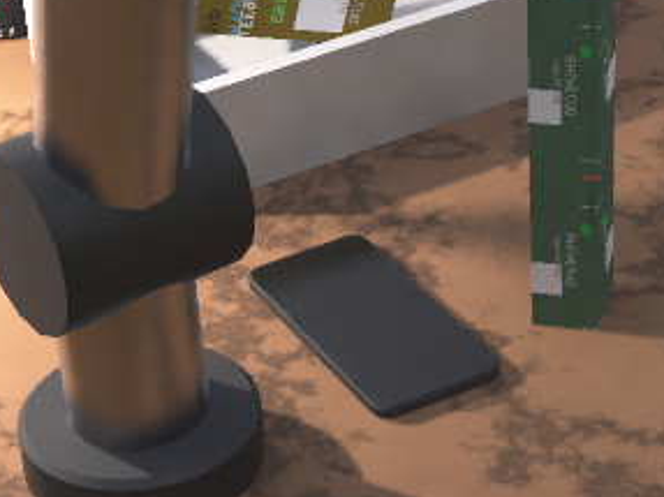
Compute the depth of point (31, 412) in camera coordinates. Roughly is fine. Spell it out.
forty-six inches

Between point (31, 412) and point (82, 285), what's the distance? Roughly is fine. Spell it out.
six inches

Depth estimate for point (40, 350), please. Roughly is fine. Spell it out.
fifty inches

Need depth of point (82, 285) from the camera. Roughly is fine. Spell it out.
forty-two inches

